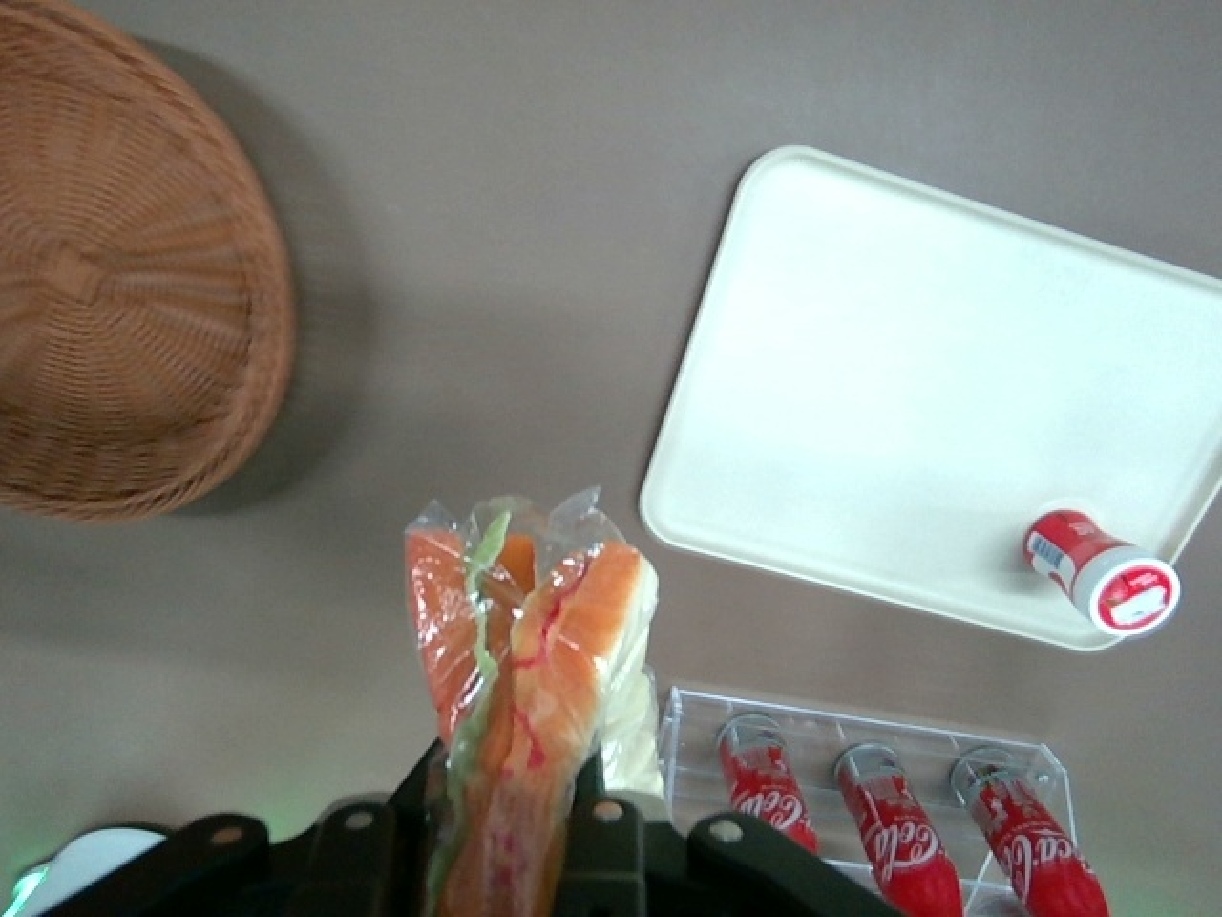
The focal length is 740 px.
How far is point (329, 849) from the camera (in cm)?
10.2
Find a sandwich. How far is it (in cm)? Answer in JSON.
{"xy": [527, 658], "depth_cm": 14.6}
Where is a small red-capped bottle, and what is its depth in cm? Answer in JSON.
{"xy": [1100, 570], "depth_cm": 46.1}
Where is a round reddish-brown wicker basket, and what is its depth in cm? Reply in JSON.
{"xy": [117, 266], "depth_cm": 44.5}
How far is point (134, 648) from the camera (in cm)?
55.6
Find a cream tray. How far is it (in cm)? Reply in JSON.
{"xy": [900, 365], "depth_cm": 48.0}
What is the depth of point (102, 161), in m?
0.43
